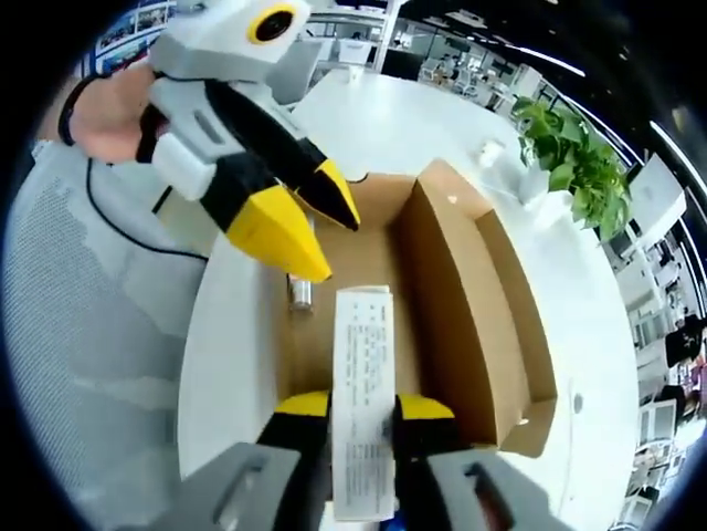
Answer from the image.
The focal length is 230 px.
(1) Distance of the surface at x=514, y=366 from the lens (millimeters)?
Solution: Estimated at 209 mm.
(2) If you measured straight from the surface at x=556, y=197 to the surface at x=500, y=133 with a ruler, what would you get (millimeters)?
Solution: Close to 718 mm.
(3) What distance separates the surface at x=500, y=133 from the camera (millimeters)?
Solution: 801 mm, roughly.
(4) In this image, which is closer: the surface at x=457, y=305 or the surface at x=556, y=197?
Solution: The surface at x=457, y=305 is closer to the camera.
